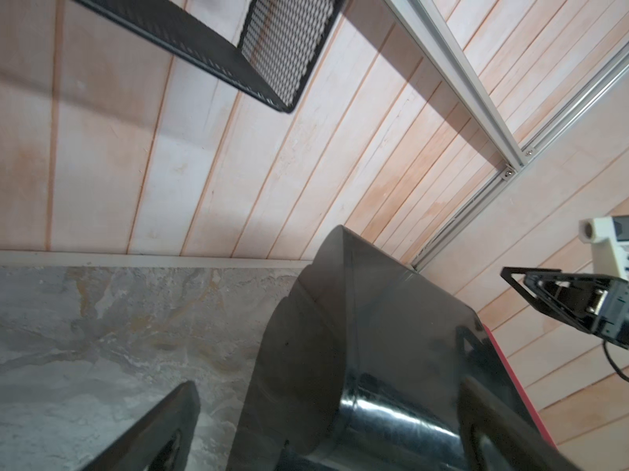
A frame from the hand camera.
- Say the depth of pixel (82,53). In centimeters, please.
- 21.6 cm.
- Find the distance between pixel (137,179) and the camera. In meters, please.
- 0.300 m.
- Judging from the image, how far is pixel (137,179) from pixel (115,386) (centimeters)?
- 19.3 cm.
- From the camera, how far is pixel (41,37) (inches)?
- 7.9 in.
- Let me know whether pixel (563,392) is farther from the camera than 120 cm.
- No.
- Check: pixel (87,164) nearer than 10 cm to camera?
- No.
